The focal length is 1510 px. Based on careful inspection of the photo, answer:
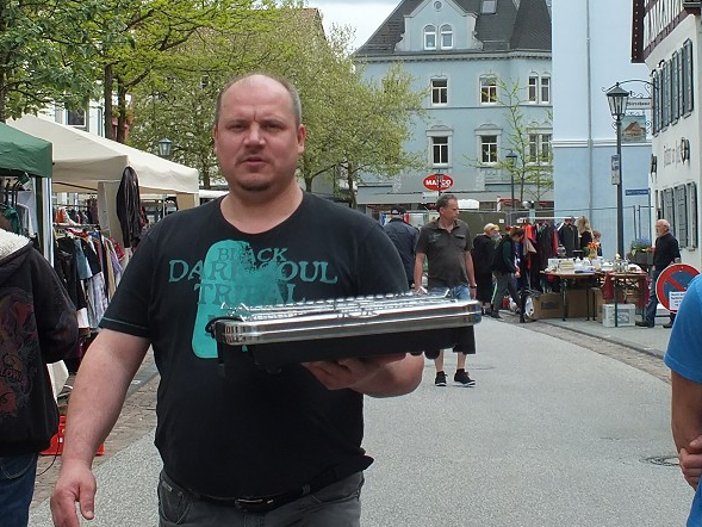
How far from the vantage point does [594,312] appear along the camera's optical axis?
28.8 meters

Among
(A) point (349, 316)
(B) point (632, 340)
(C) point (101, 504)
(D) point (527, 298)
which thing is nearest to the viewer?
(A) point (349, 316)

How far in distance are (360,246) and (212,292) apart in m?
0.36

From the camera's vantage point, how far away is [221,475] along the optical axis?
338 centimetres

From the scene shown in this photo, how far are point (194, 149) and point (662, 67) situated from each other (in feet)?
49.1

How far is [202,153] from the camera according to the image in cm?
4731

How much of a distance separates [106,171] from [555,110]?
44019 mm

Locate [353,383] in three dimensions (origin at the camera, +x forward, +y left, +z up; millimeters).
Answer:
(3107, -5, -246)

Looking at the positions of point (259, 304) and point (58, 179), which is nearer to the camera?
point (259, 304)

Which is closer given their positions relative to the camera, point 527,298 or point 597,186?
point 527,298

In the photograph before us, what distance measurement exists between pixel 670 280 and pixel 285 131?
13296 millimetres

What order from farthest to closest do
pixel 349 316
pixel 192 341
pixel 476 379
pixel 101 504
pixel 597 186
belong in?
pixel 597 186, pixel 476 379, pixel 101 504, pixel 192 341, pixel 349 316

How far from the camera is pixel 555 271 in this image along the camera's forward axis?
1127 inches

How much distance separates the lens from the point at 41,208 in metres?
14.8

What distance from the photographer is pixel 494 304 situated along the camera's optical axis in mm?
30579

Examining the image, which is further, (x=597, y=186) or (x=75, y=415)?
(x=597, y=186)

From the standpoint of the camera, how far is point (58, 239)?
15152 millimetres

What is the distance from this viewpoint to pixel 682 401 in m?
3.67

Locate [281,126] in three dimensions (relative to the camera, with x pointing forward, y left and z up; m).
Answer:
(3.49, 0.16, 0.32)

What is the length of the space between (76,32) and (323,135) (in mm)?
47735

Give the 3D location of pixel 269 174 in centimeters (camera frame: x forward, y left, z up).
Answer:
(346, 19, 20)

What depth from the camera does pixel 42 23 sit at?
17.1m

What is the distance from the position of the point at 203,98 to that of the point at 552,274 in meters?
20.5
